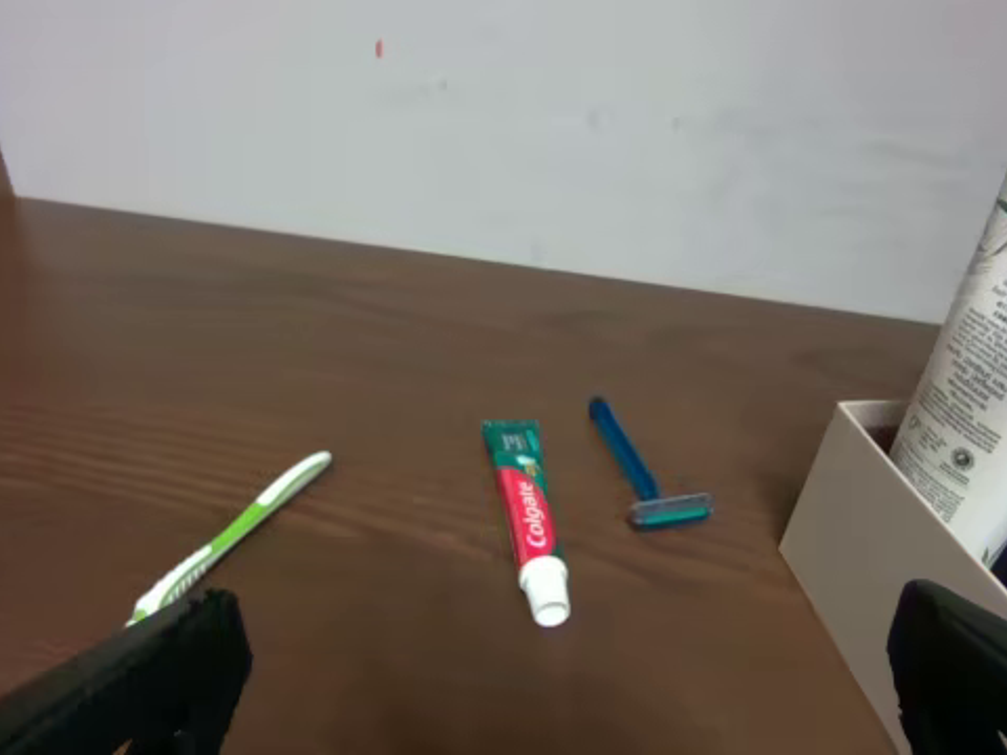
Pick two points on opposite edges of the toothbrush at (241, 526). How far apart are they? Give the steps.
True size ≈ 11.8 cm
Edge pixels: (129, 623), (328, 452)
Size in pixels = √((328 − 129)² + (623 − 452)²) = 262 px
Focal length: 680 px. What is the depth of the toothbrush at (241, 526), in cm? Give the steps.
Distance = focal length × true size ÷ size in pixels = 680 × 11.8 ÷ 262 = 30.6 cm
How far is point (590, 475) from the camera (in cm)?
38.6
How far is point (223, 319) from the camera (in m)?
0.488
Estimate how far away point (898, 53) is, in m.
0.499
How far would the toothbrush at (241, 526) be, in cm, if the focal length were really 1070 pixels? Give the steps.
Distance = focal length × true size ÷ size in pixels = 1070 × 11.8 ÷ 262 = 48.2 cm
